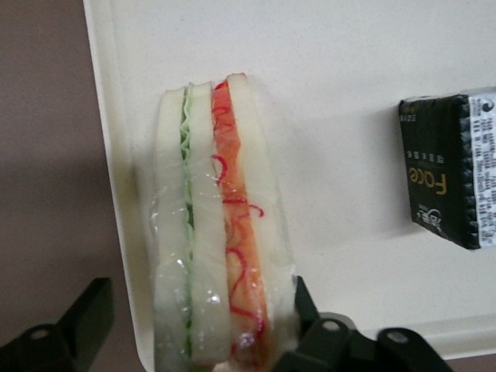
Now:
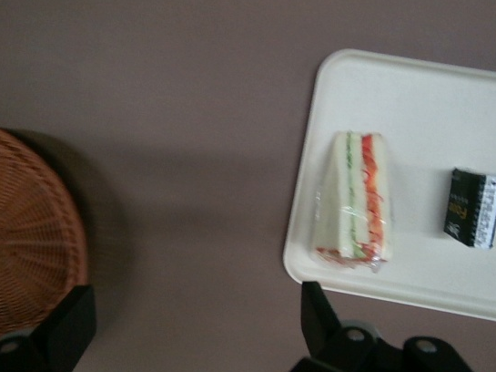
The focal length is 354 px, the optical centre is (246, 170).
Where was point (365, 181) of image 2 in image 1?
[219, 180]
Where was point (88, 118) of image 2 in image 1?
out of view
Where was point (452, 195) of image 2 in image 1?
[411, 153]
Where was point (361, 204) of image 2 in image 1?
[215, 237]
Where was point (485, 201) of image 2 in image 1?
[478, 148]
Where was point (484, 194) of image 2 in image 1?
[473, 136]
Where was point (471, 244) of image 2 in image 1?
[474, 243]
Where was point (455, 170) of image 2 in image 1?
[402, 104]
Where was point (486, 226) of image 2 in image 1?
[493, 200]
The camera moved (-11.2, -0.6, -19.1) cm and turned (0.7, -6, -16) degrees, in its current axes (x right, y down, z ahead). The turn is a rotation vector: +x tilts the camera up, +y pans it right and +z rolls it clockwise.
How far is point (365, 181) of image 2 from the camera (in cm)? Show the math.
Match in image 1: (219, 180)
Lens distortion: small
Without the rotation = (219, 180) rotated by (-0.7, 6, 16) degrees = (253, 182)
Parallax in x = 253 - 365 = -112 px
Pixels from centre = 253 - 246 = 7 px
Depth = (focal length × move right - pixels from centre × move ahead) / parallax = (354 × (-11.2) - 7 × (-19.1)) / (-112) = (-3964.8 - (-133.7)) / (-112) = -3831.1 / (-112) = 34.2 cm
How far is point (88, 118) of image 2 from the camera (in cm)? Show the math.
Match in image 1: out of view, so can't triangulate
Depth ≈ 41.0 cm
